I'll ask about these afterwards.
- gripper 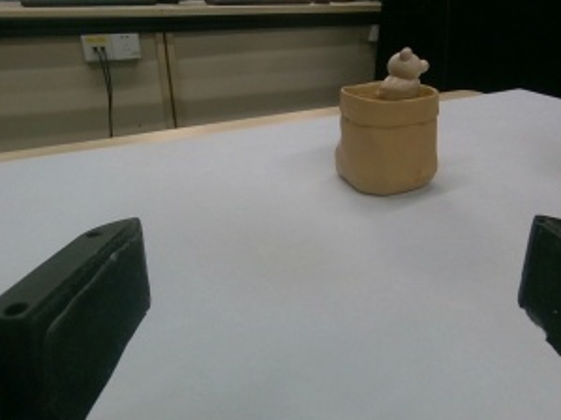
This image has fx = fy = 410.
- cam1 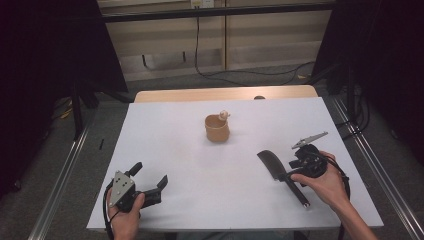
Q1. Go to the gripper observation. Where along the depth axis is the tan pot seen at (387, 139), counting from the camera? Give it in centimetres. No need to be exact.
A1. approximately 31 cm

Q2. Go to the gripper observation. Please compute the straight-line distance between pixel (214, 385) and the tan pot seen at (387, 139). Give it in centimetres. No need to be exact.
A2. approximately 21 cm

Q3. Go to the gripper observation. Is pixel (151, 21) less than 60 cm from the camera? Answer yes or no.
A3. no

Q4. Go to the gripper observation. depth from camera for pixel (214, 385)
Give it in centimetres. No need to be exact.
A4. approximately 18 cm

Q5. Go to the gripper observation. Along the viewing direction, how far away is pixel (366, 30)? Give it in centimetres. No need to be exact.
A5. approximately 169 cm

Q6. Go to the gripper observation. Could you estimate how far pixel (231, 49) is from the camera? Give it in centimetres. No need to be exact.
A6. approximately 150 cm

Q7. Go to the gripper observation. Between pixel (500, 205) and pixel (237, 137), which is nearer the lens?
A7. pixel (500, 205)

